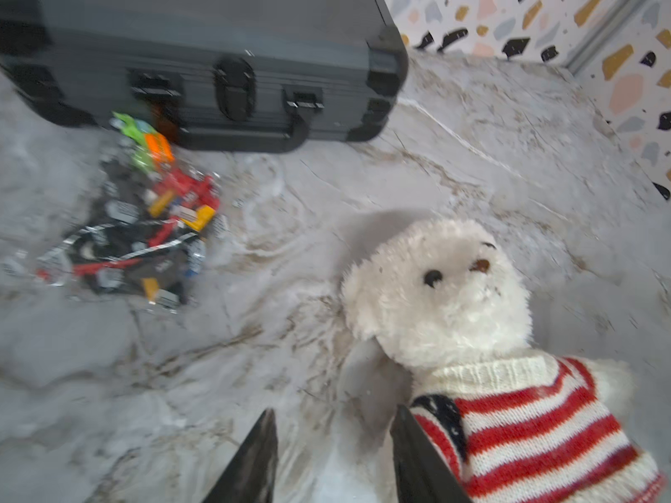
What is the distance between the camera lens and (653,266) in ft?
1.278

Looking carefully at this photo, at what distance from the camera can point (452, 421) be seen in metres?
0.163

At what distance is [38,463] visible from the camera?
0.164m

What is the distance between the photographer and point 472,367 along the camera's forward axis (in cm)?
17.7

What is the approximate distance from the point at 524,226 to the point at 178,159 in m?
0.400

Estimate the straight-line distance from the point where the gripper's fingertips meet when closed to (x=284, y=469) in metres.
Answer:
0.138

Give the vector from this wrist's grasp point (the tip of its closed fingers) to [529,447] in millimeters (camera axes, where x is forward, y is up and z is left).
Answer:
(62, -47, -110)

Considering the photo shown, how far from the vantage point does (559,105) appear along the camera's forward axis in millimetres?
516

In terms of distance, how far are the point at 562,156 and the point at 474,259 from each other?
0.397 meters

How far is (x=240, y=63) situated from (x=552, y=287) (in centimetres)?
38.4

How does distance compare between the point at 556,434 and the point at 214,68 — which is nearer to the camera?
the point at 556,434

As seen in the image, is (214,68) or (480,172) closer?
(214,68)

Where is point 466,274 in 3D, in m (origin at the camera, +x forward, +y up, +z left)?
(0.172, -0.014, -0.079)

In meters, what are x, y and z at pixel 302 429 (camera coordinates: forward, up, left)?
(0.206, -0.124, 0.024)

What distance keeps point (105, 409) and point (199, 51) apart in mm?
249

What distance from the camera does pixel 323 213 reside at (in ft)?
0.959

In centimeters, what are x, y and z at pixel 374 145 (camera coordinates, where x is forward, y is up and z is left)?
(35.5, 12.1, -4.8)

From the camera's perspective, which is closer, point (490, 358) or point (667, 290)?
point (490, 358)

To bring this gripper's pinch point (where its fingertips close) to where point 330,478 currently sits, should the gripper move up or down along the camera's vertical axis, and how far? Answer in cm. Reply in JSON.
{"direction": "down", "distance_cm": 9.7}

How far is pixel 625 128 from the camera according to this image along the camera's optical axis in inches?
22.36

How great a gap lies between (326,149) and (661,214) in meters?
0.540

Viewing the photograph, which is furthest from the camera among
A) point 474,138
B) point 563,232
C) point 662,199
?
point 662,199

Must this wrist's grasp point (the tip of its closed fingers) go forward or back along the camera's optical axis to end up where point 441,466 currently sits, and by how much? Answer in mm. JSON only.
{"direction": "back", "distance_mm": 26}

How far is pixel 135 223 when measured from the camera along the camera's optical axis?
0.683ft

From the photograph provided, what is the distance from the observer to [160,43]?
0.704ft

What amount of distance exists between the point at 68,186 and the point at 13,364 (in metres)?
0.134

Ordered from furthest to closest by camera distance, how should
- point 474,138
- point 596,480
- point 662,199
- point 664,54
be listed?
point 664,54
point 662,199
point 474,138
point 596,480
